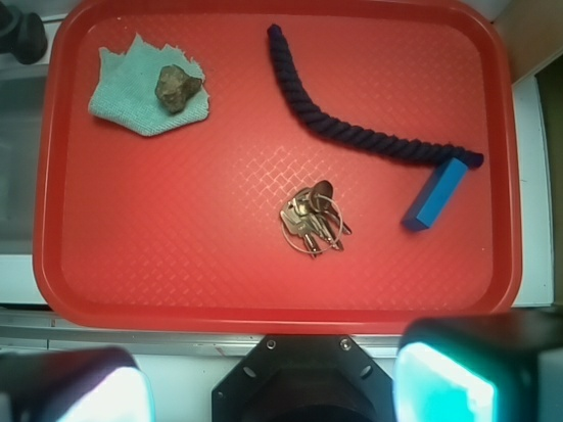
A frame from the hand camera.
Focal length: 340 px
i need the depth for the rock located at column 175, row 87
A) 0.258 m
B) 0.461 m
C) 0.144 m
A
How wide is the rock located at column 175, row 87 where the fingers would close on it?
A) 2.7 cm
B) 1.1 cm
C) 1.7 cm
A
